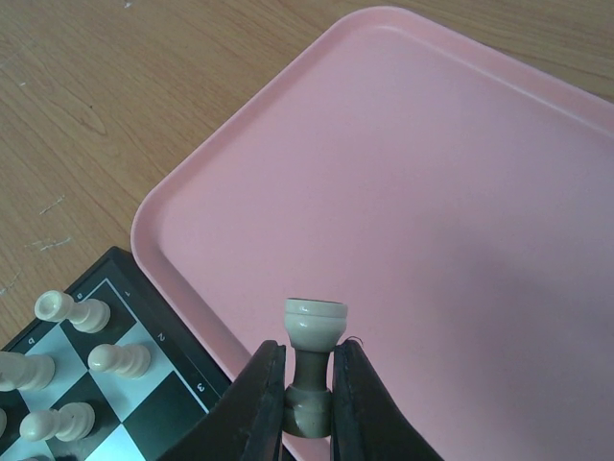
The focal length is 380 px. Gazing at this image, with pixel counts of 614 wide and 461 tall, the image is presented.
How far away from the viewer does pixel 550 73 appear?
0.695ft

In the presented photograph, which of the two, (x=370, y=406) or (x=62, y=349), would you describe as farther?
(x=62, y=349)

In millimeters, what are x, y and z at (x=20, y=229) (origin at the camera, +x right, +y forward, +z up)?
(-187, 242, 0)

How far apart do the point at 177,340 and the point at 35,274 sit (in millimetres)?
118

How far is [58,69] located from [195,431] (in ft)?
1.124

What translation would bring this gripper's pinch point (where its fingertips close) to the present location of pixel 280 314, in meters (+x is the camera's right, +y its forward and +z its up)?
(-0.014, 0.091, -0.008)

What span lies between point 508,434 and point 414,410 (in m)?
0.037

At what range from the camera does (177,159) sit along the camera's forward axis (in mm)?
239

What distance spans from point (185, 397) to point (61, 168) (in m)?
0.186

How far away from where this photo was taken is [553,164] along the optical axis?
18.8 cm

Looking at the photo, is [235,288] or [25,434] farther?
[235,288]

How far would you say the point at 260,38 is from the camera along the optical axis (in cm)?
26.7

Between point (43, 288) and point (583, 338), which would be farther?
point (43, 288)

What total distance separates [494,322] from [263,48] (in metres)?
0.225

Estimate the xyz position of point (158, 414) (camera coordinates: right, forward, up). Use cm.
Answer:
(-6.6, 16.6, -8.2)

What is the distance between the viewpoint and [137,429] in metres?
0.165

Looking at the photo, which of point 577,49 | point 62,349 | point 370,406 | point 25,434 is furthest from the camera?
point 577,49

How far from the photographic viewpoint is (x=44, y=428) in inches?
5.81

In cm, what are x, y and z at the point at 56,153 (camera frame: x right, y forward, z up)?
(-17.7, 26.2, 5.4)

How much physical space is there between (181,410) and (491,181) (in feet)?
0.604

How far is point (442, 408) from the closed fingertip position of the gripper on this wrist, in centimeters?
9.4

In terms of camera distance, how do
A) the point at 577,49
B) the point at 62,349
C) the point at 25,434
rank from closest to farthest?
the point at 25,434
the point at 62,349
the point at 577,49

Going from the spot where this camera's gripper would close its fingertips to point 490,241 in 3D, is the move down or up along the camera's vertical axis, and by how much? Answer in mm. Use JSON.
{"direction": "up", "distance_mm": 28}

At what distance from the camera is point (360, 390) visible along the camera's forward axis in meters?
0.067

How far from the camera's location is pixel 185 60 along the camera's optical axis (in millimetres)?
273

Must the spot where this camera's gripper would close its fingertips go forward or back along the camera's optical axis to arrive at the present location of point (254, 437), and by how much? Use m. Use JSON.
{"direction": "back", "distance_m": 0.042}

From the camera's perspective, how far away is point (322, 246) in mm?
196
